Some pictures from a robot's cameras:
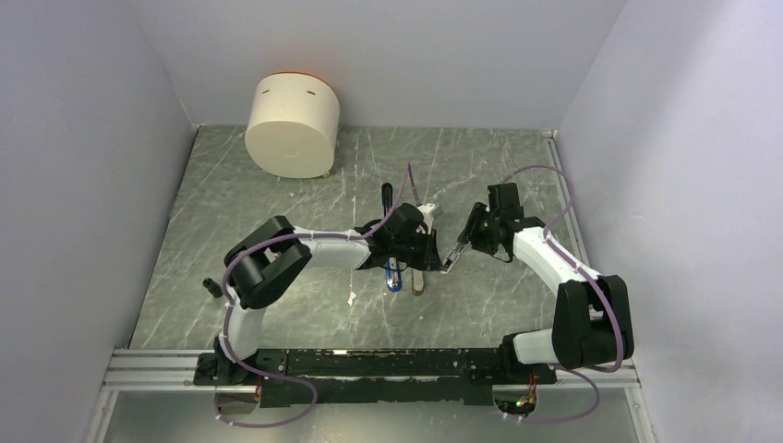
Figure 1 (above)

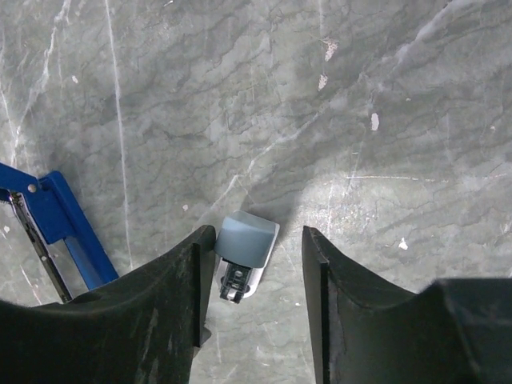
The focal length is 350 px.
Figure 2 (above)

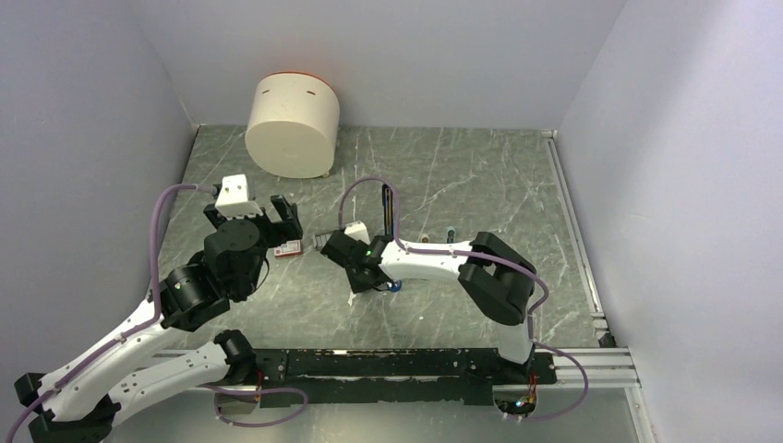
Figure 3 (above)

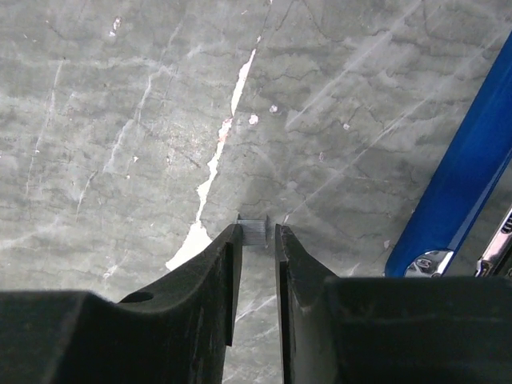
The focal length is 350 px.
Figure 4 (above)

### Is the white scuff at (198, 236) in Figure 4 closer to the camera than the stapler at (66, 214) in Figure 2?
Yes

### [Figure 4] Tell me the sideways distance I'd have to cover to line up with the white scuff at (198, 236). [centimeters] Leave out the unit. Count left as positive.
+2.8

